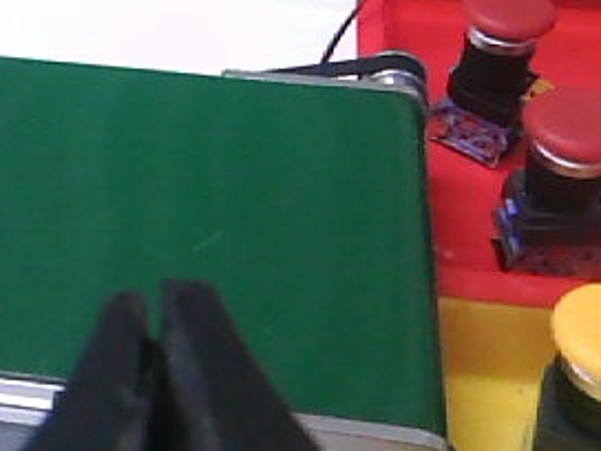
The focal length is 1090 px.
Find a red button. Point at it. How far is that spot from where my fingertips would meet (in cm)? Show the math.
Where the fingertips would meet: at (175, 375), depth ≈ 11.7 cm
Red button: at (511, 12), depth ≈ 44.4 cm
Forward = object depth - fingertip depth = 44.4 - 11.7 = 32.7 cm
Right of the fingertips ≈ 14.5 cm
Down from the fingertips ≈ -5.8 cm
Distance = √(forward² + right² + down²) = √(32.7² + 14.5² + (-5.8)²) = 36.2 cm
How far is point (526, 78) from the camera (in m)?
0.46
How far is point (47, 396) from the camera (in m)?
0.31
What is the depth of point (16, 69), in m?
0.42
